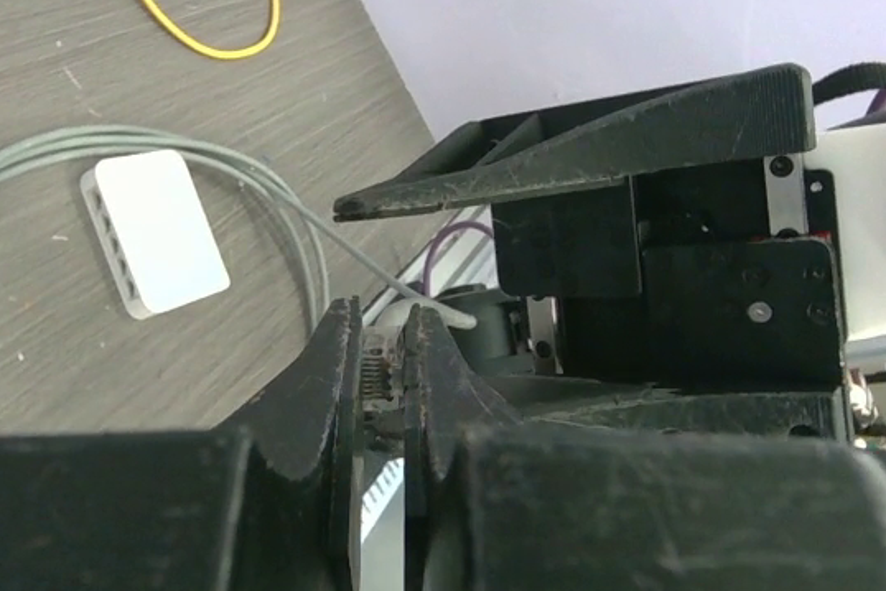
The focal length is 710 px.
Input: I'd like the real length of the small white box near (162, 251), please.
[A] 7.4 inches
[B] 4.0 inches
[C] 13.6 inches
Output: B
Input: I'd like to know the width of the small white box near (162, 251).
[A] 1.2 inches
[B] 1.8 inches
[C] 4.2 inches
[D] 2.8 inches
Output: D
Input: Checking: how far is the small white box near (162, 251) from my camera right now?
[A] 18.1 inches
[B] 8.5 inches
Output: A
